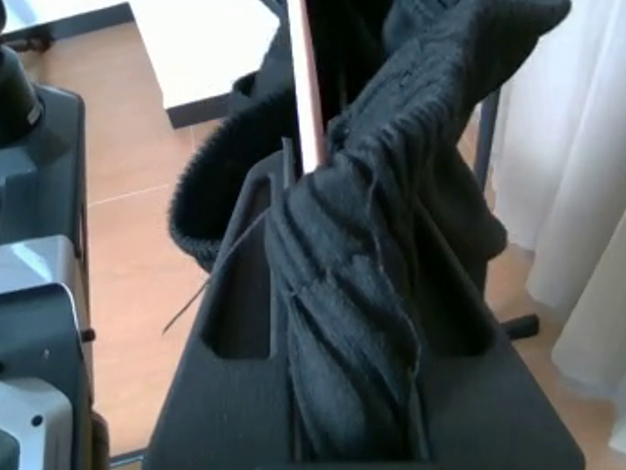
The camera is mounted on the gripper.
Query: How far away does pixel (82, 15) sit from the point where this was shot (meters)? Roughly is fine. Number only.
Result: 2.27
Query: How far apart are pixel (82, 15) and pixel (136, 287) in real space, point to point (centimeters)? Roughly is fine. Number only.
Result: 139
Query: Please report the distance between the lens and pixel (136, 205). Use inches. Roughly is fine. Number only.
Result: 66
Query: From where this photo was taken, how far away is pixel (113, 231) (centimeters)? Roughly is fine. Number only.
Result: 162
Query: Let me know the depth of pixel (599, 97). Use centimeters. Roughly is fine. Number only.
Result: 104
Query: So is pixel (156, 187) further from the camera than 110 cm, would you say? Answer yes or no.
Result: Yes
